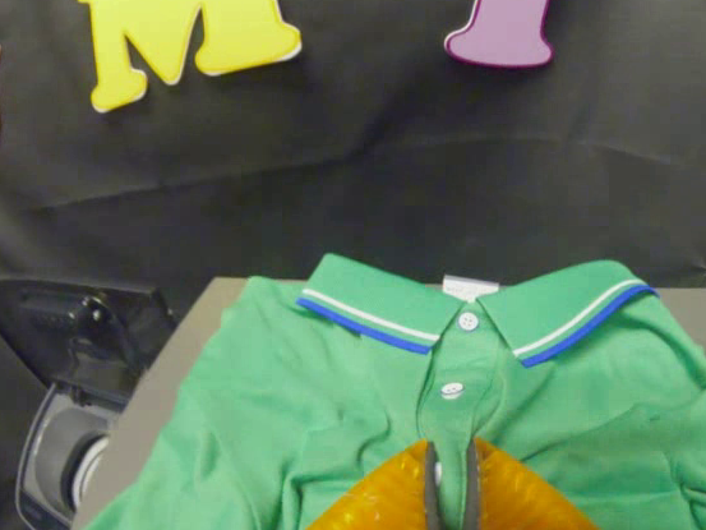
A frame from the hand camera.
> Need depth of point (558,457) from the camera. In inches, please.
About 4.6 in
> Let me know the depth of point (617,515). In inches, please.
About 3.4 in
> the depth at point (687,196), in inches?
About 16.0 in
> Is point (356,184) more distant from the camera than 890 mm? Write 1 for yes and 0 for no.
0
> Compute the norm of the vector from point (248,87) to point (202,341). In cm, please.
About 41.7 cm
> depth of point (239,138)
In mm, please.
About 552 mm
